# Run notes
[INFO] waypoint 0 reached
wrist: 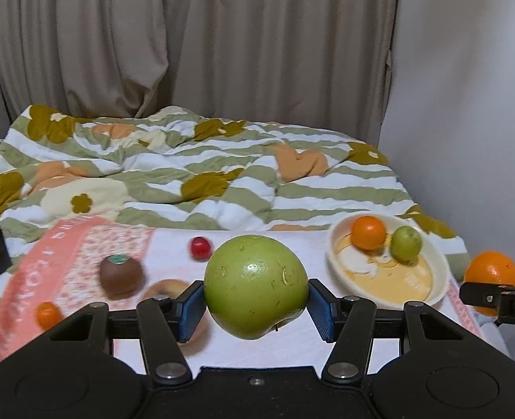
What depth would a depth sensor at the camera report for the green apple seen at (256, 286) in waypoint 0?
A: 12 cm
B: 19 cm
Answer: A: 12 cm
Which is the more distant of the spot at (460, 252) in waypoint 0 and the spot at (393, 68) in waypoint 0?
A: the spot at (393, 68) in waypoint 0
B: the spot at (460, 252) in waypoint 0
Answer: A: the spot at (393, 68) in waypoint 0
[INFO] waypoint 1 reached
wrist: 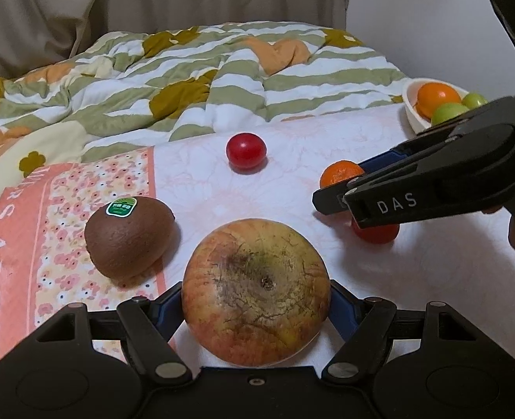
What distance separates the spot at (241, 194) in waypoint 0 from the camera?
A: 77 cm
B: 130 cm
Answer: A: 77 cm
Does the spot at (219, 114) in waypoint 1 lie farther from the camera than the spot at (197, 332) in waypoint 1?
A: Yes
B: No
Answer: A: Yes
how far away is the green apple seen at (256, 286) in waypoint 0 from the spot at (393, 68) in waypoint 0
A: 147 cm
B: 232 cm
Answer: A: 147 cm
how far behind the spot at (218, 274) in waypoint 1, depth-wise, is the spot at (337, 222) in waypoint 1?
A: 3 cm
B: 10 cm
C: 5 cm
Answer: B: 10 cm
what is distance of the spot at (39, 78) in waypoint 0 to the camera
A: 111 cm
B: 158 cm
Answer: A: 111 cm
